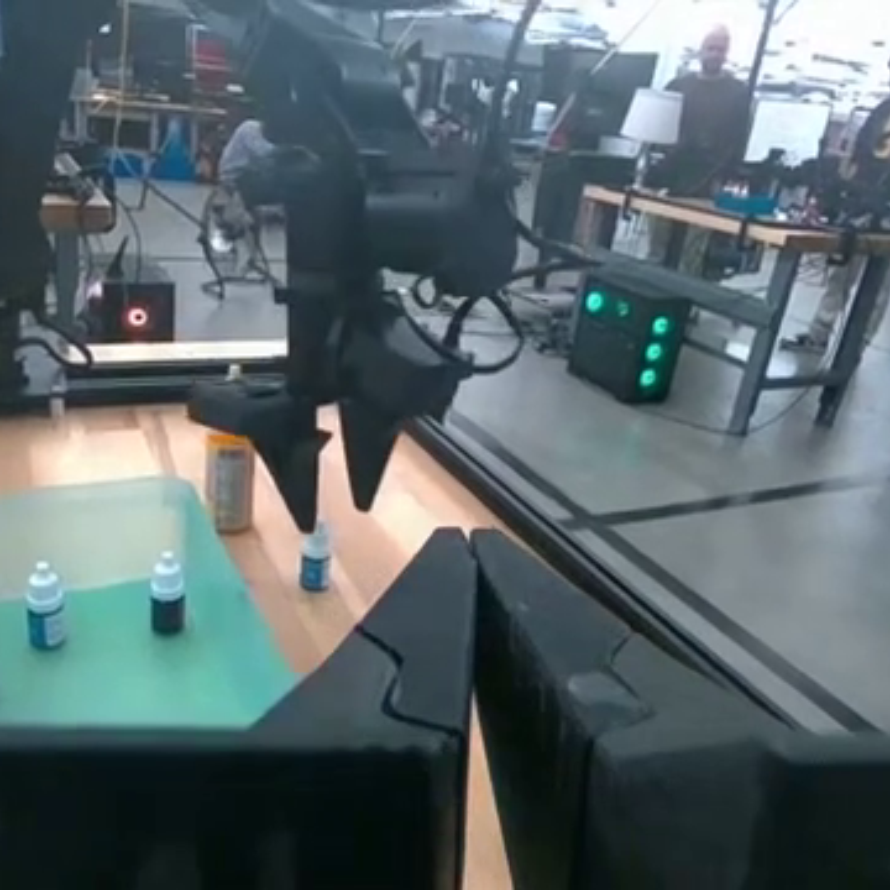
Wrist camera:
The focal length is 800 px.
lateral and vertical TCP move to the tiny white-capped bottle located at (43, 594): left 20.1cm, then down 17.8cm
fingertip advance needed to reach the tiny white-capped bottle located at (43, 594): 28.3cm
